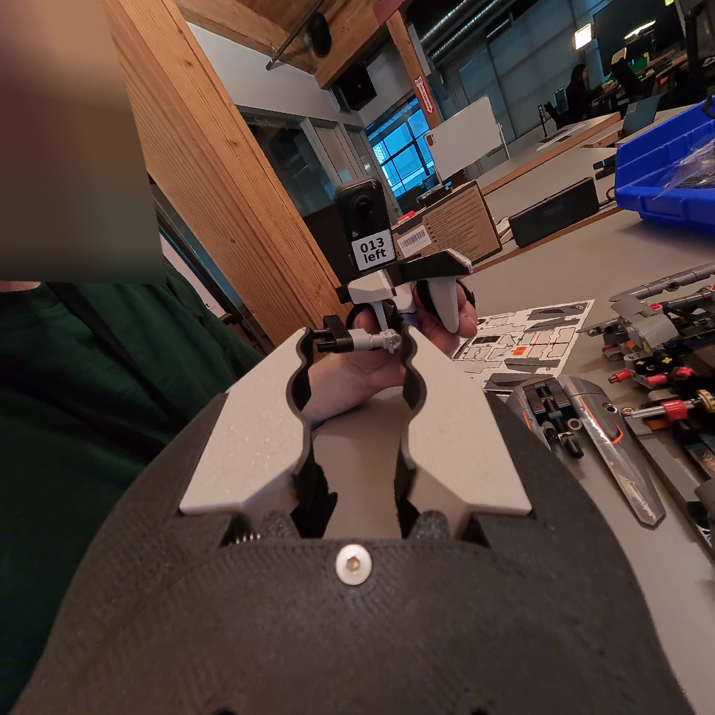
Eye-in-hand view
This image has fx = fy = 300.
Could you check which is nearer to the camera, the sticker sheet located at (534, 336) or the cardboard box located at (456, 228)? sticker sheet
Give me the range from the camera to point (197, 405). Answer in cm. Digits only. 30.7
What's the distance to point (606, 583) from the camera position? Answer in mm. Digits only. 51
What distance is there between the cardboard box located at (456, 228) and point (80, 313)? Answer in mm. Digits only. 598
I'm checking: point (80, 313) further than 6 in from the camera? Yep
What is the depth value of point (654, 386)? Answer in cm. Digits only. 19.2
